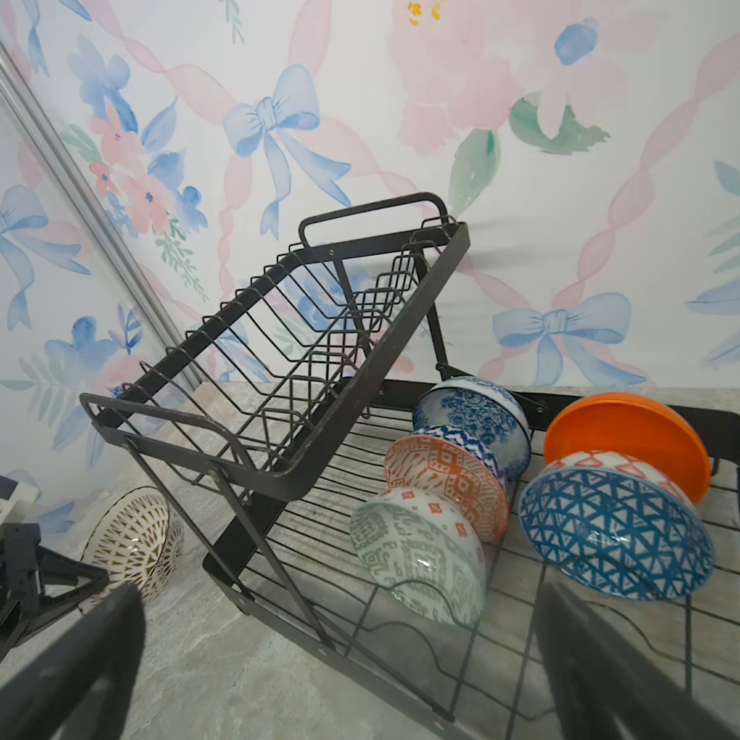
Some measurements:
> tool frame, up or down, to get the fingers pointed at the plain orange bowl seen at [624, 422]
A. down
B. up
A
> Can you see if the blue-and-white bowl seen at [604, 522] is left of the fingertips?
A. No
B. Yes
A
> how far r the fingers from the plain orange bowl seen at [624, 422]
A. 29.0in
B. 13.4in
B
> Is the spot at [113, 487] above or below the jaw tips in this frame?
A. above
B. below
A
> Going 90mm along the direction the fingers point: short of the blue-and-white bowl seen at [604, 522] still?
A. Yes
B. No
A
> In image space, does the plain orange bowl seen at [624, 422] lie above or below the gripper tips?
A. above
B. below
A
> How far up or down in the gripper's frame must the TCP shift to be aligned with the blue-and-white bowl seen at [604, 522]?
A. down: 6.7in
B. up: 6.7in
A
